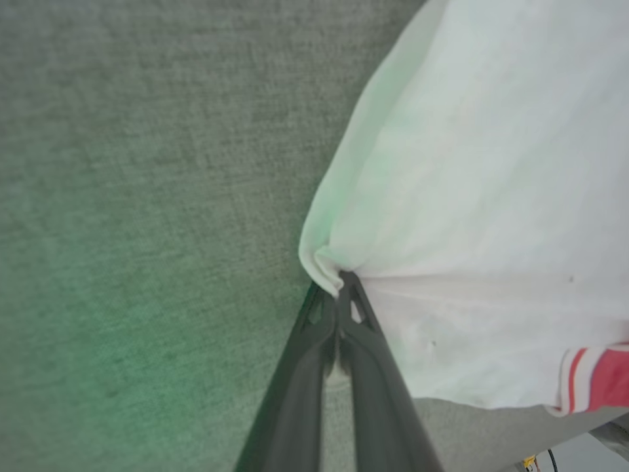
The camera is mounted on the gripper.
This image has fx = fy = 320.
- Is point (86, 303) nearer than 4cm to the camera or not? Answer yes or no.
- No.
